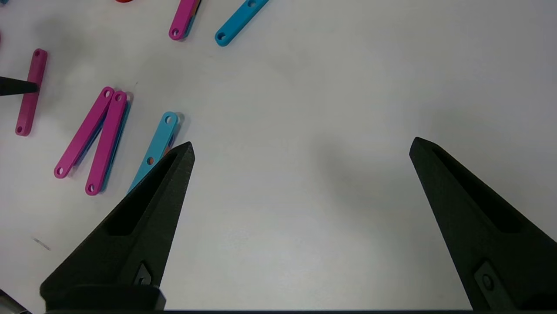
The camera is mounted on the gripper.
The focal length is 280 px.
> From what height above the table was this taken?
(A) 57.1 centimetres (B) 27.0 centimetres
(B)
